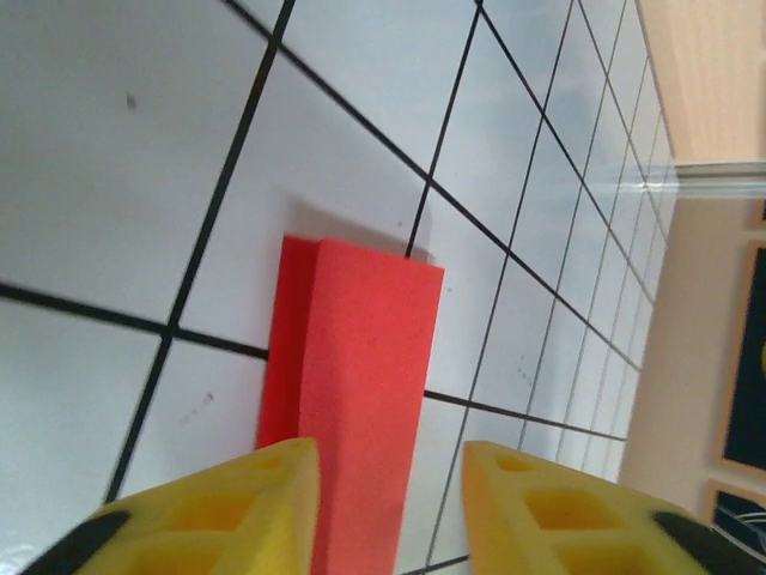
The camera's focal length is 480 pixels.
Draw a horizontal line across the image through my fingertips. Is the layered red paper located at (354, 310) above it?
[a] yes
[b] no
[a]
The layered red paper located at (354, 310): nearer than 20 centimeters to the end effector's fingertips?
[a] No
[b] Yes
[b]
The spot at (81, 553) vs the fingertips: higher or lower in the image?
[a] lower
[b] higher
[a]
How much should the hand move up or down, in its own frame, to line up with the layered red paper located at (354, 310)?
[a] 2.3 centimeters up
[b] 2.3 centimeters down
[b]
